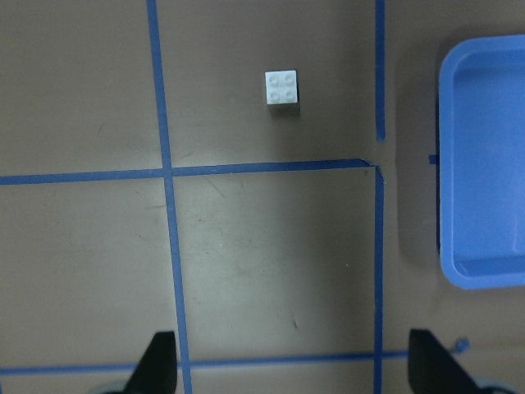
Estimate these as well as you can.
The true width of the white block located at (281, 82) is 3 centimetres.
